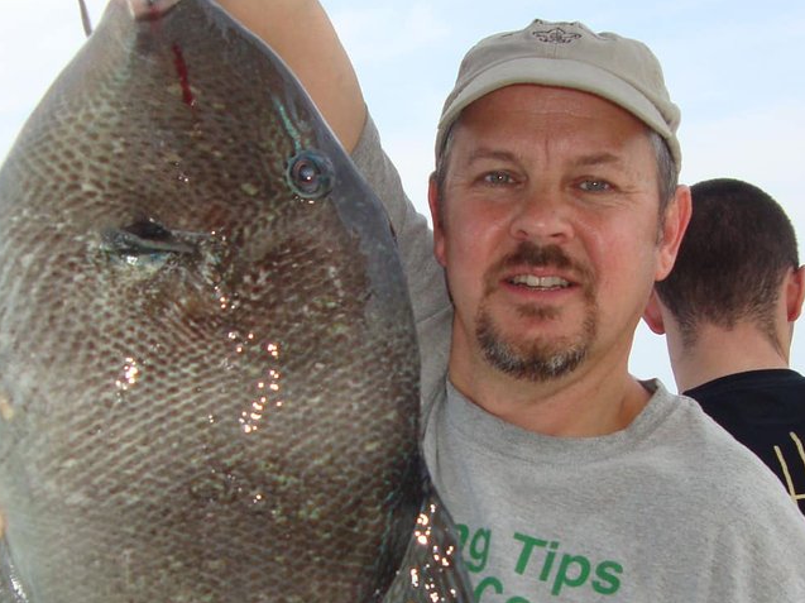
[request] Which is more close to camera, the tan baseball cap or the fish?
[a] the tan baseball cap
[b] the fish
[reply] b
